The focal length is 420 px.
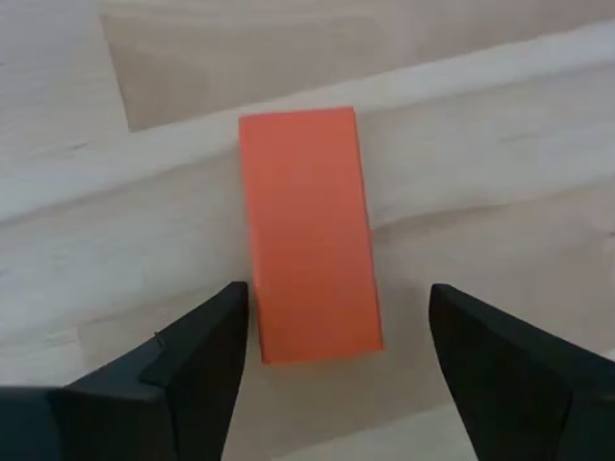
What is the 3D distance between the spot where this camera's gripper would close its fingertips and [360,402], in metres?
0.027

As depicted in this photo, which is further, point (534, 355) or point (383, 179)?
point (383, 179)

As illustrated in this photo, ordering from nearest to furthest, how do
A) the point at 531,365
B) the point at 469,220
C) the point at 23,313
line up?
the point at 531,365, the point at 23,313, the point at 469,220

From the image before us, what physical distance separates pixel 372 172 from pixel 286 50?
41mm

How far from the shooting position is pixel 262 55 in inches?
4.45

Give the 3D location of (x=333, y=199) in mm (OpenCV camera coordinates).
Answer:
(6, -7, 95)

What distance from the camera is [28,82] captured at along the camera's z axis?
0.336 feet

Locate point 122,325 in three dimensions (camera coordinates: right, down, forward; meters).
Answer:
(-0.047, 0.024, 0.102)

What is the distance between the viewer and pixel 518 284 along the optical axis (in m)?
0.121

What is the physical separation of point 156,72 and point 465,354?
3.94 inches

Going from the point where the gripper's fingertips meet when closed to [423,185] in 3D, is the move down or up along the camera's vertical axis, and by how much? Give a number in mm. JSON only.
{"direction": "up", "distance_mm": 33}

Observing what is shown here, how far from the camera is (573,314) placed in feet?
0.404

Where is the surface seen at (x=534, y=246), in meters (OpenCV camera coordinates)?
(0.067, 0.005, 0.123)

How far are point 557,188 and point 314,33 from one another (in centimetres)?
8.5

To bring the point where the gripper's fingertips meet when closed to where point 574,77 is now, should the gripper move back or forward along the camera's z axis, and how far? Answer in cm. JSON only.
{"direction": "forward", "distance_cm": 1.9}

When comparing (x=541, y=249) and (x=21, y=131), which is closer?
(x=21, y=131)

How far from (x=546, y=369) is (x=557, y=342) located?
0.010 m

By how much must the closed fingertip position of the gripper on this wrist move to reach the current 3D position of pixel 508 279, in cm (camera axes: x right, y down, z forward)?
(5.1, -0.6, 1.1)

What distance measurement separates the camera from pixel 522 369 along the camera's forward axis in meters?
0.066

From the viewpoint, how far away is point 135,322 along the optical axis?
0.103 m

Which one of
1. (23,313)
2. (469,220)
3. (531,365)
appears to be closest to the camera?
(531,365)

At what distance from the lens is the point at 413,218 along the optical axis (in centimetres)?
11.7

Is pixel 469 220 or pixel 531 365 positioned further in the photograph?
pixel 469 220

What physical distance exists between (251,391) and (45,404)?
78 mm

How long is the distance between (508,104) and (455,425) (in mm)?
94

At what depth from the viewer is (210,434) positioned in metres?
0.076

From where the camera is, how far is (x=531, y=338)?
7.5 centimetres
